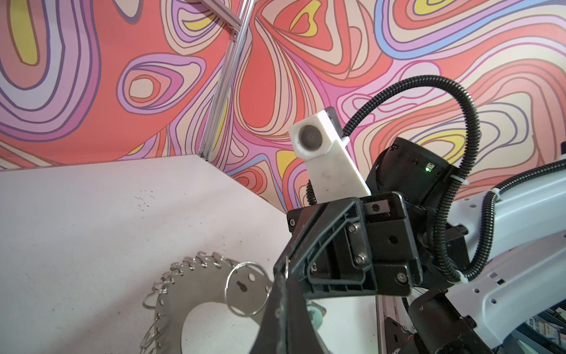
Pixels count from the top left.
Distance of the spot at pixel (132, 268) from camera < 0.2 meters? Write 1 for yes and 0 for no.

0

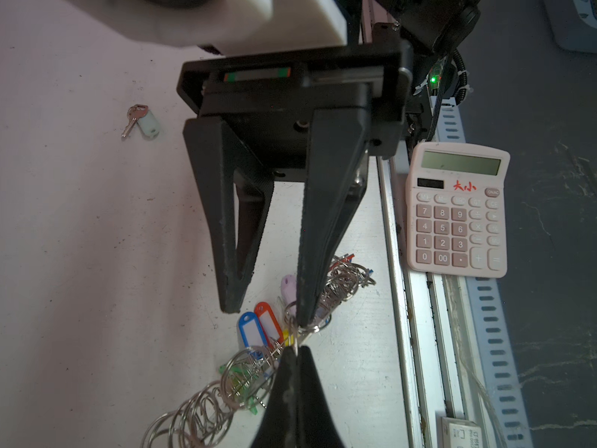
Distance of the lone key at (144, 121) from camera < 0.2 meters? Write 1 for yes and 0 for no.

0

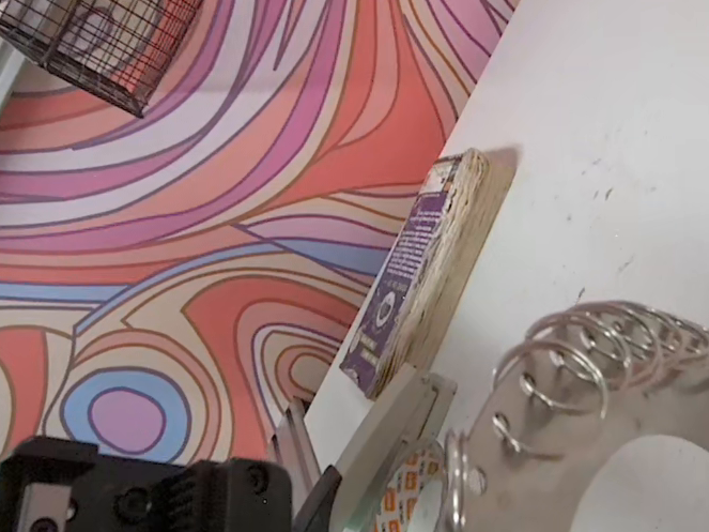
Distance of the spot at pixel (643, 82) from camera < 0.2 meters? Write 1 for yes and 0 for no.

0

